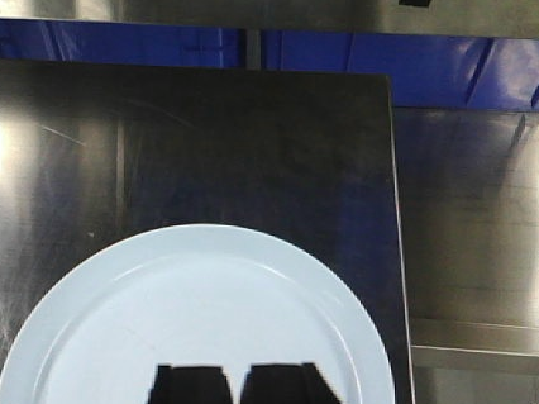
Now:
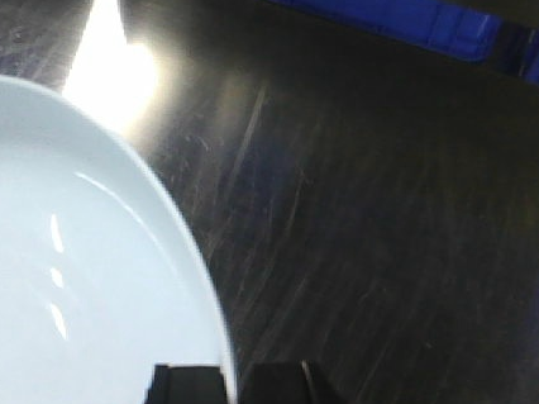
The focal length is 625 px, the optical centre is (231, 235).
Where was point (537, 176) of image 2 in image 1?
[149, 118]
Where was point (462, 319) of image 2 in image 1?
[101, 214]
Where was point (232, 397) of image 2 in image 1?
on the gripper
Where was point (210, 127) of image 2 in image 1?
out of view
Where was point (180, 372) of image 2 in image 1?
on the gripper
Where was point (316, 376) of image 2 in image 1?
on the gripper
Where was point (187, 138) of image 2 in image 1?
out of view
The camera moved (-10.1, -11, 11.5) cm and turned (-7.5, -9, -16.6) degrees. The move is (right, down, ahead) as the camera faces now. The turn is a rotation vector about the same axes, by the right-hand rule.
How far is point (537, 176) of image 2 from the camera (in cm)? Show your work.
Match in image 1: (149, 118)
Lens distortion: small
Corrected for the turn = (149, 118) rotated by (7.5, 9, 16.6) degrees = (295, 27)
Parallax in x = 295 - 537 = -242 px
Pixels from centre = 295 - 231 = 64 px
Depth = (focal length * move right - pixels from centre * move ahead) / parallax = (625 * (-10.1) - 64 * 11.5) / (-242) = (-6312.5 - 736) / (-242) = -7048.5 / (-242) = 29.1 cm
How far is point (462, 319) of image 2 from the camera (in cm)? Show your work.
Match in image 1: (101, 214)
Lens distortion: small
Corrected for the turn = (101, 214) rotated by (7.5, 9, 16.6) degrees = (222, 111)
Parallax in x = 222 - 462 = -240 px
Pixels from centre = 222 - 231 = -9 px
Depth = (focal length * move right - pixels from centre * move ahead) / parallax = (625 * (-10.1) - (-9) * 11.5) / (-240) = (-6312.5 - (-103.5)) / (-240) = -6209 / (-240) = 25.9 cm
